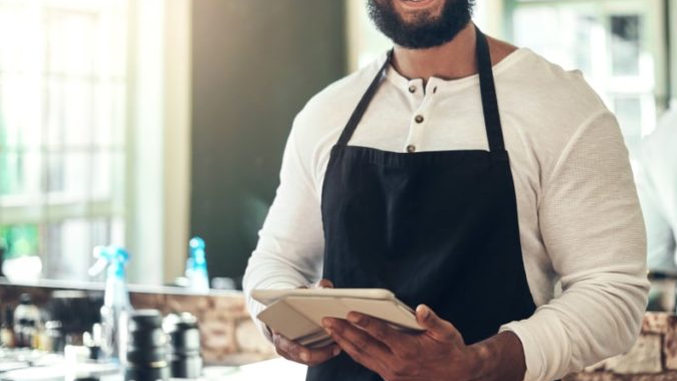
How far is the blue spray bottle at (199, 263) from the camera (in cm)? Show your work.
Opposite edges: (193, 236), (199, 291)
True span: about 14.7 cm
Span in pixels = sqrt((199 - 193)^2 + (291 - 236)^2) = 55 px
Focal length: about 1170 px
Depth = focal length * true span / span in pixels = 1170 * 14.7 / 55 = 312.7 cm
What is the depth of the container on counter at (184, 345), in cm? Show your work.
Opposite edges: (178, 312), (191, 379)
True span: about 16.3 cm
Span in pixels = sqrt((191 - 178)^2 + (379 - 312)^2) = 68 px
Depth = focal length * true span / span in pixels = 1170 * 16.3 / 68 = 280.5 cm
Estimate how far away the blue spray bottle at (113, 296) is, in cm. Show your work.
Opposite edges: (113, 245), (119, 362)
True span: about 30.7 cm
Span in pixels = sqrt((119 - 113)^2 + (362 - 245)^2) = 117 px
Depth = focal length * true span / span in pixels = 1170 * 30.7 / 117 = 307.0 cm
